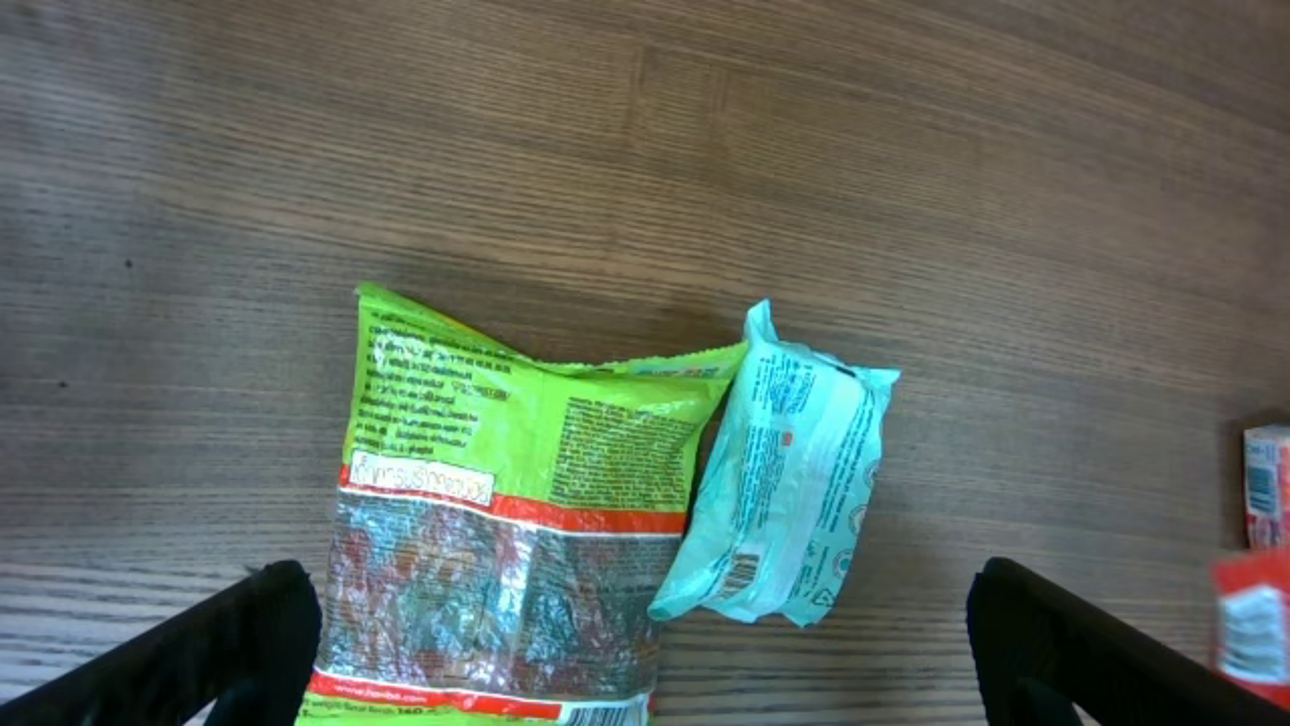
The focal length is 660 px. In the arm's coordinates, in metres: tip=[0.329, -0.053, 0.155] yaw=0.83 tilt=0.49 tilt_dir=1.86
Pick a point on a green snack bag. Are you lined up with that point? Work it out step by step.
Green snack bag: at (517, 470)
Going straight down, the gripper lands at: (538, 446)
Offset right in the picture ≈ -0.007 m
Offset up in the picture ≈ -0.008 m
Picture right, in the arm's axes = (cos(yaw), sin(yaw)) = (cos(0.83), sin(0.83)) = (0.675, 0.738)
Picture up, in the arm's axes = (-sin(yaw), cos(yaw)) = (-0.738, 0.675)
Move = offset right * picture right + offset up * picture up = -0.007 * (0.675, 0.738) + (-0.008) * (-0.738, 0.675) = (0.001, -0.011) m
Target = tip + move = (0.329, -0.053) + (0.001, -0.011) = (0.330, -0.064) m
Length of the move = sqrt(0.001^2 + (-0.011)^2) = 0.011 m
Lined up (within 0.02 m)? 0.011 < 0.02, so yes
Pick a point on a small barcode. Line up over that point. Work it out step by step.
Small barcode: at (740, 575)
Going straight down, the gripper lands at: (538, 446)
Offset right in the picture ≈ 0.075 m
Offset up in the picture ≈ -0.051 m
Picture right, in the arm's axes = (cos(yaw), sin(yaw)) = (cos(0.83), sin(0.83)) = (0.675, 0.738)
Picture up, in the arm's axes = (-sin(yaw), cos(yaw)) = (-0.738, 0.675)
Move = offset right * picture right + offset up * picture up = 0.075 * (0.675, 0.738) + (-0.051) * (-0.738, 0.675) = (0.088, 0.021) m
Target = tip + move = (0.329, -0.053) + (0.088, 0.021) = (0.417, -0.032) m
Length of the move = sqrt(0.088^2 + 0.021^2) = 0.090 m
Lined up before moving (within 0.02 m)? 0.090 >= 0.02, so no
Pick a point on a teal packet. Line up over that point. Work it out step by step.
Teal packet: at (768, 547)
Going straight down, the gripper lands at: (538, 446)
Offset right in the picture ≈ 0.086 m
Offset up in the picture ≈ -0.041 m
Picture right, in the arm's axes = (cos(yaw), sin(yaw)) = (cos(0.83), sin(0.83)) = (0.675, 0.738)
Picture up, in the arm's axes = (-sin(yaw), cos(yaw)) = (-0.738, 0.675)
Move = offset right * picture right + offset up * picture up = 0.086 * (0.675, 0.738) + (-0.041) * (-0.738, 0.675) = (0.088, 0.036) m
Target = tip + move = (0.329, -0.053) + (0.088, 0.036) = (0.417, -0.017) m
Length of the move = sqrt(0.088^2 + 0.036^2) = 0.095 m
Lined up before moving (within 0.02 m)? 0.095 >= 0.02, so no
